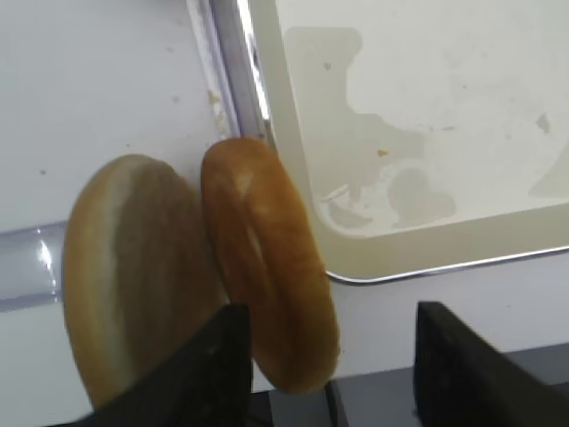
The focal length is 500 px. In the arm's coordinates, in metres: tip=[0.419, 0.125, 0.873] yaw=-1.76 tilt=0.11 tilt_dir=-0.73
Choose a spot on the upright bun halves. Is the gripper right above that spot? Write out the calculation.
Upright bun halves: pixel (270, 262)
Going straight down, the gripper lands at: (330, 310)
Gap right in the image ≈ -0.017 m
Gap up in the image ≈ 0.012 m
Image right, in the arm's axes = (cos(yaw), sin(yaw)) = (cos(-1.76), sin(-1.76)) = (-0.188, -0.982)
Image up, in the arm's axes = (-sin(yaw), cos(yaw)) = (0.982, -0.188)
Move = gap right × image right + gap up × image up = -0.017 × (-0.188, -0.982) + 0.012 × (0.982, -0.188) = (0.015, 0.014) m
New position = tip + move = (0.419, 0.125) + (0.015, 0.014) = (0.434, 0.139) m
Length of the move = √(0.015² + 0.014²) = 0.021 m
Lined up (within 0.02 m)? 0.021 ≥ 0.02, so no
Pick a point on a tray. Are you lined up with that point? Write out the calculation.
Tray: pixel (453, 252)
Going straight down, the gripper lands at: (330, 310)
Gap right in the image ≈ 0.053 m
Gap up in the image ≈ -0.007 m, ignoring height (the point only appears above the landing spot because of the viewpoint)
Image right, in the arm's axes = (cos(yaw), sin(yaw)) = (cos(-1.76), sin(-1.76)) = (-0.188, -0.982)
Image up, in the arm's axes = (-sin(yaw), cos(yaw)) = (0.982, -0.188)
Move = gap right × image right + gap up × image up = 0.053 × (-0.188, -0.982) + (-0.007) × (0.982, -0.188) = (-0.017, -0.051) m
New position = tip + move = (0.419, 0.125) + (-0.017, -0.051) = (0.402, 0.074) m
Length of the move = √((-0.017)² + (-0.051)²) = 0.054 m
Lined up (within 0.02 m)? 0.054 ≥ 0.02, so no
